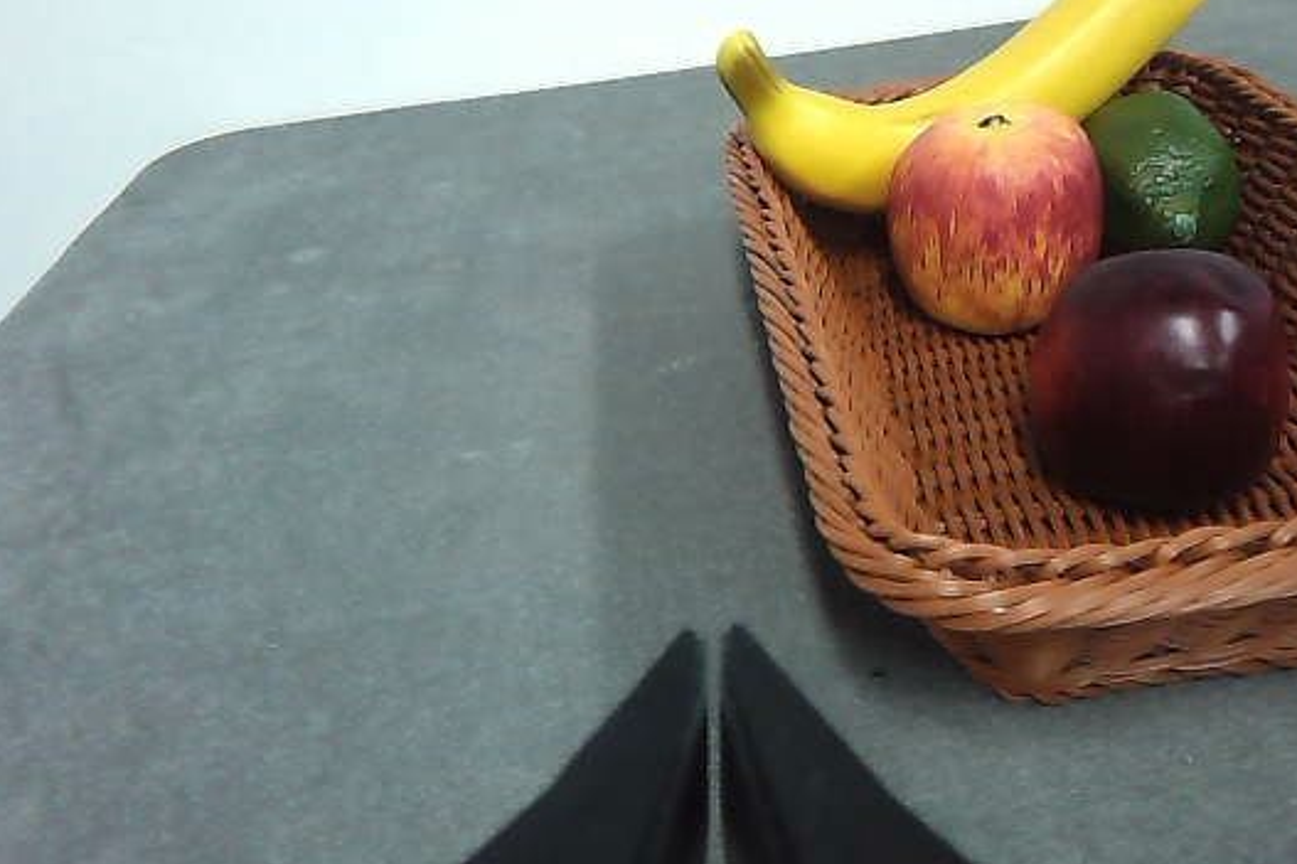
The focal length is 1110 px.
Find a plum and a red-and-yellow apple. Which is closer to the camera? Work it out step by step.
Plum: pixel (1160, 375), depth ≈ 26.7 cm
Red-and-yellow apple: pixel (993, 215), depth ≈ 34.1 cm
Comparison: 26.7 < 34.1
Answer: plum
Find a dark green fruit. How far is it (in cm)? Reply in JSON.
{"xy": [1165, 171], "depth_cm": 36.7}
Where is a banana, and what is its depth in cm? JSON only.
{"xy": [993, 62], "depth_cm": 41.3}
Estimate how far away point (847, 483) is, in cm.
23.6
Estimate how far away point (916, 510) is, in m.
0.298
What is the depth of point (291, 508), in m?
0.353
